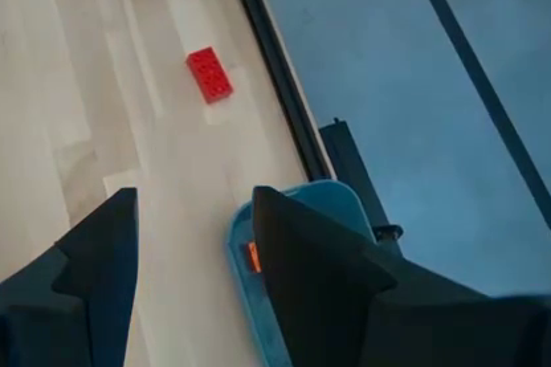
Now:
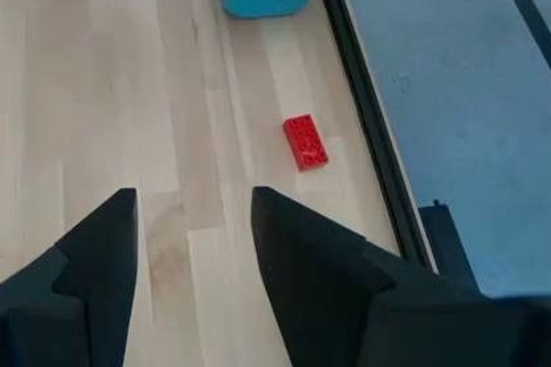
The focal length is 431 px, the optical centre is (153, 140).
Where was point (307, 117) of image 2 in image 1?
[209, 50]
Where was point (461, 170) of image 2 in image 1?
[357, 90]
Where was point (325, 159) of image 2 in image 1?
[230, 90]
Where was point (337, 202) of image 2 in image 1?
[244, 129]
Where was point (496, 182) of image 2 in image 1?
[385, 97]
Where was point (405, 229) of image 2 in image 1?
[307, 146]
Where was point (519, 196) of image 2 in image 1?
[405, 107]
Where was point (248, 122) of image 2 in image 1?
[152, 62]
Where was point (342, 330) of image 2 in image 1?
on the gripper
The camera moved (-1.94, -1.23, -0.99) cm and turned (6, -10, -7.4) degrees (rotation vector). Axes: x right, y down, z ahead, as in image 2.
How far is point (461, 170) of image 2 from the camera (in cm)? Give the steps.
In image 1: (357, 90)
Lens distortion: small
Without the rotation = (357, 90) rotated by (-6, 10, 7.4) degrees = (460, 167)
Shift in y = 167 - 170 = -3 px, too small to triangulate
Depth by eye ≈ 137.1 cm
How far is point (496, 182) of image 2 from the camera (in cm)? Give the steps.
In image 1: (385, 97)
Lens distortion: small
Without the rotation = (385, 97) rotated by (-6, 10, 7.4) degrees = (494, 179)
Shift in y = 179 - 182 = -3 px, too small to triangulate
Depth by eye ≈ 135.9 cm
